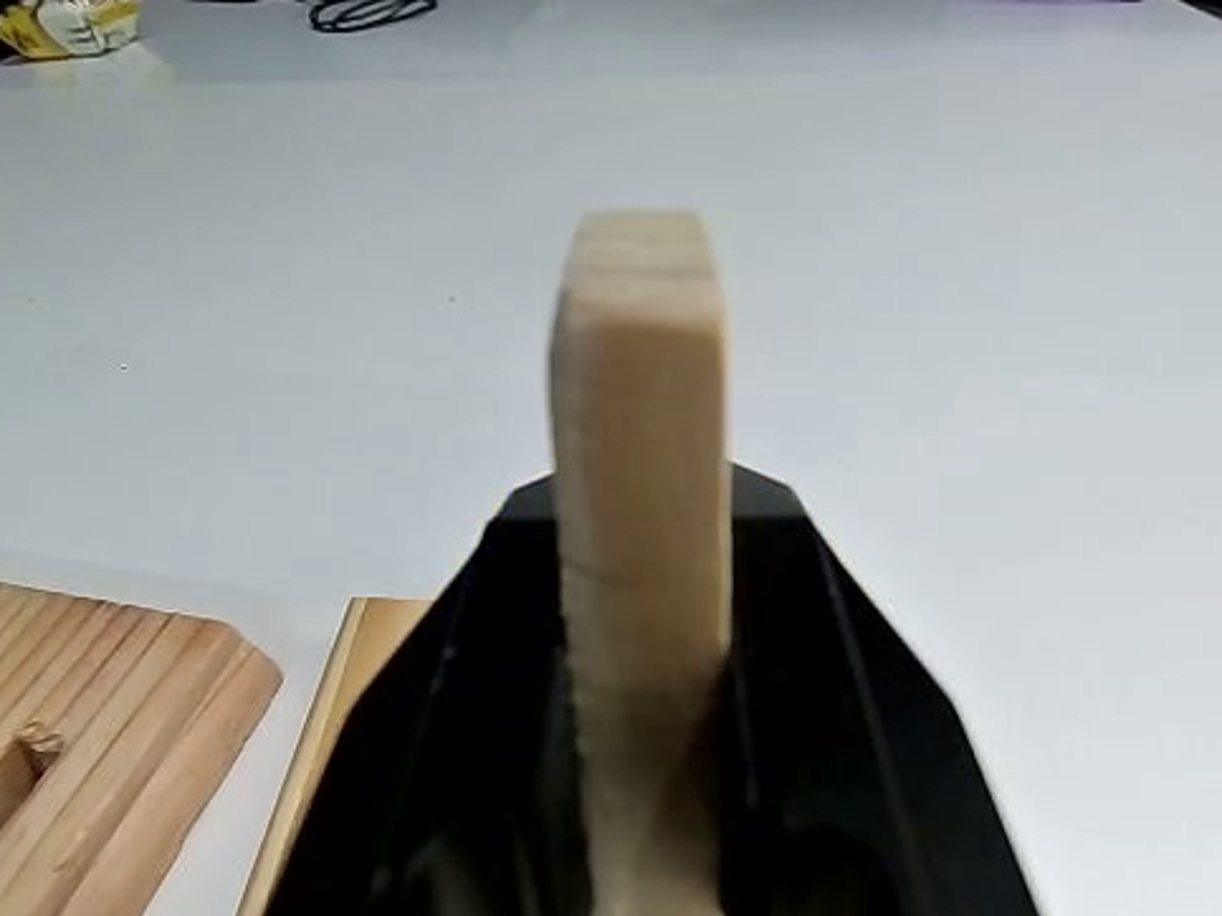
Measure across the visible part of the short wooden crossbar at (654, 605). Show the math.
Physical span ≈ 1.4 cm
Endpoints: (563, 607), (730, 605)
Span in the image = sqrt((730 - 563)^2 + (607 - 605)^2) = 167 px
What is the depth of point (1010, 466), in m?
0.211
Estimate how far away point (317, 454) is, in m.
0.243
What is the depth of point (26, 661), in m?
0.171
